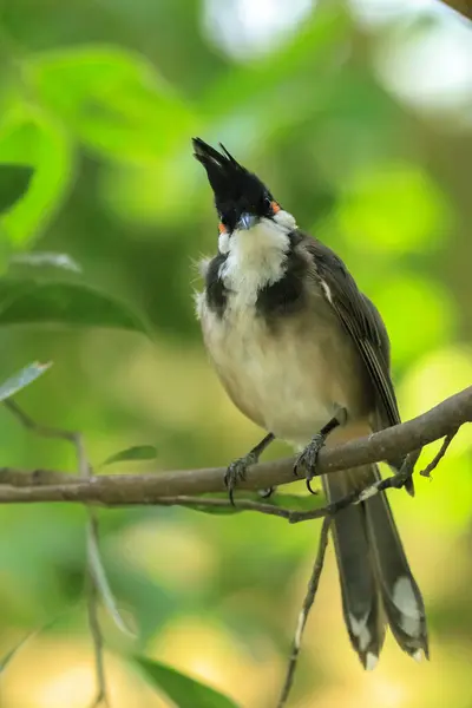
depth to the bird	19.3 inches
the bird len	7.3 inches
